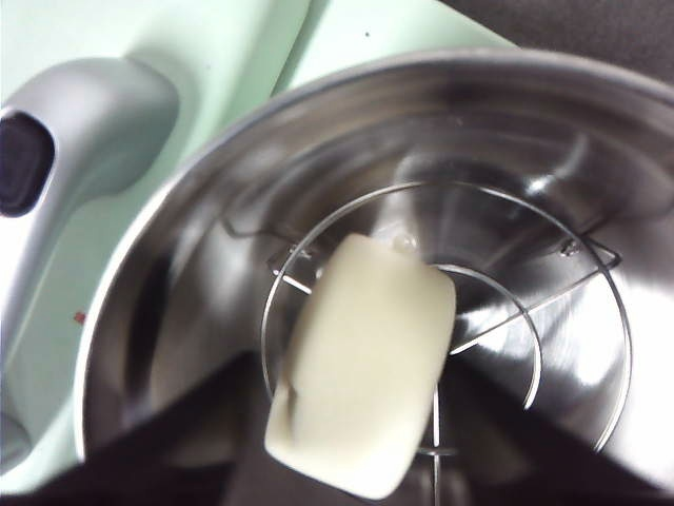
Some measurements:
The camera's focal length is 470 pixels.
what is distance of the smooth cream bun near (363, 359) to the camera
10.4 centimeters
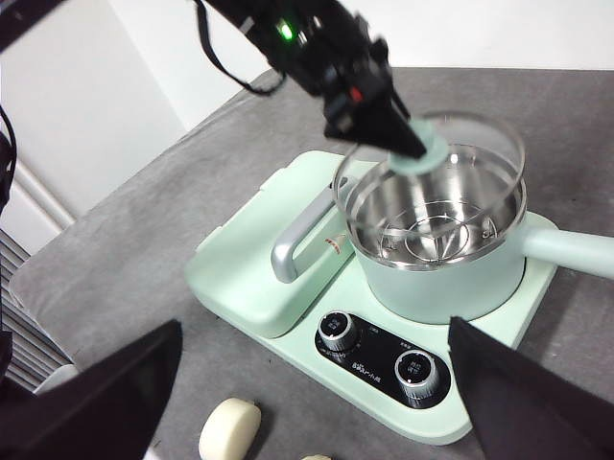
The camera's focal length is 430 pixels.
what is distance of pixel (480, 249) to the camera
32.7 centimeters
